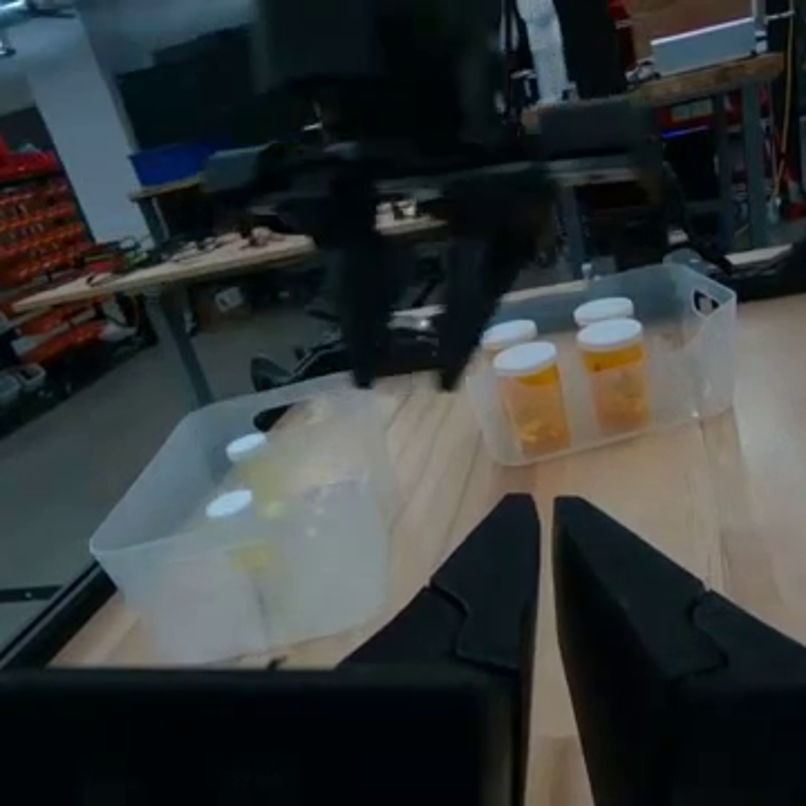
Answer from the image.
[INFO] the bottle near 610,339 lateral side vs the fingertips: right
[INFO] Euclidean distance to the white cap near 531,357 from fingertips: 401 millimeters
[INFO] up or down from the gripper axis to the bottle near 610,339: down
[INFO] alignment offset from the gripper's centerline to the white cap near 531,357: right: 18 millimeters and down: 83 millimeters
